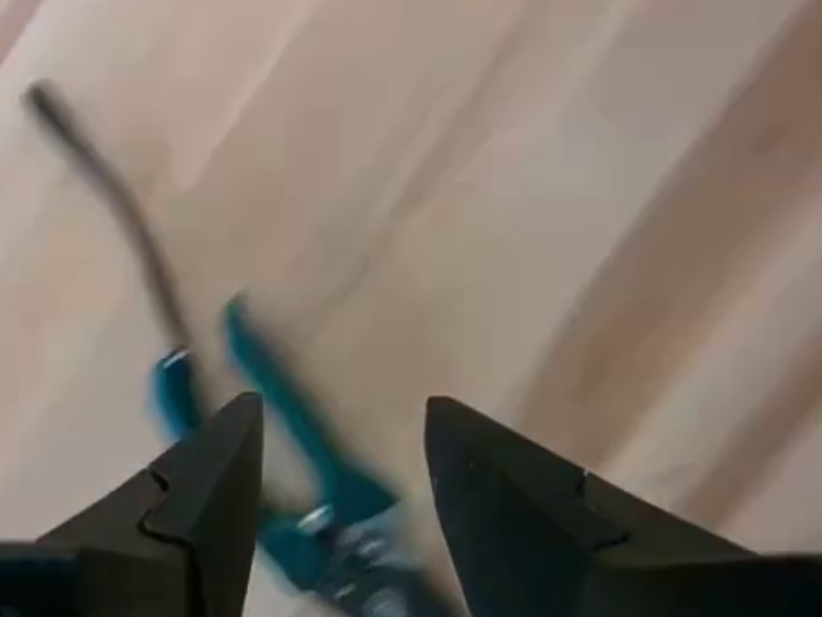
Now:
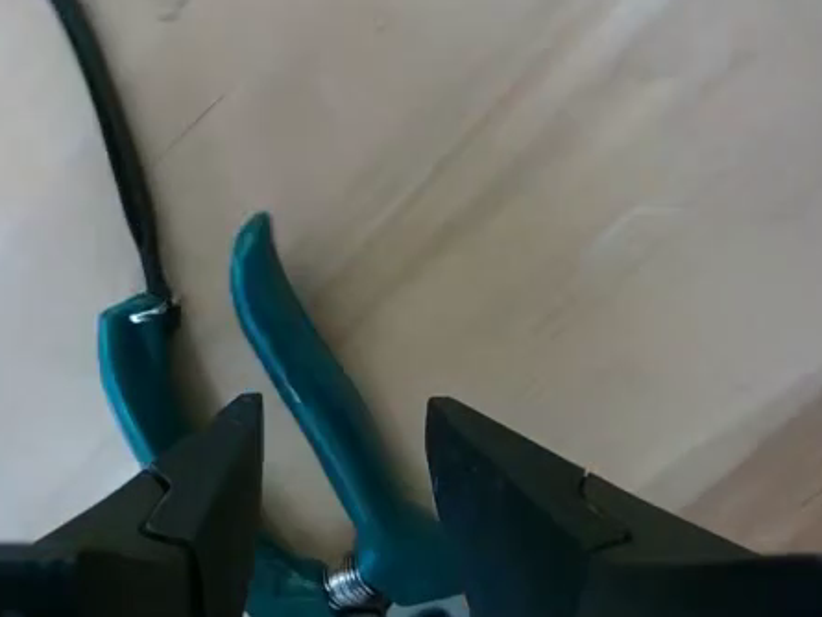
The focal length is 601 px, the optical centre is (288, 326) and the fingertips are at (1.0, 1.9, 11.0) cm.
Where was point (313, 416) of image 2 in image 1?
[287, 415]
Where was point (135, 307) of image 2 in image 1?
[168, 356]
